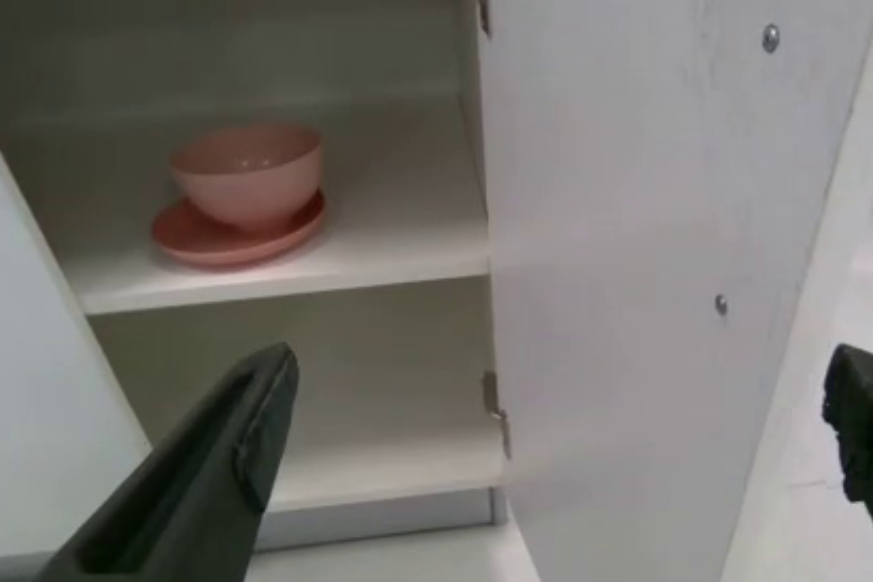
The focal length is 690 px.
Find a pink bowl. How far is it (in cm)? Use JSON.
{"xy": [230, 187], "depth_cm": 62.2}
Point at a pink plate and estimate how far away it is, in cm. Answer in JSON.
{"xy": [211, 245], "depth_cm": 64.4}
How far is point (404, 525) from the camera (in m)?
0.899
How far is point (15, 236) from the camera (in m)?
0.547
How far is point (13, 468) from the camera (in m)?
0.694
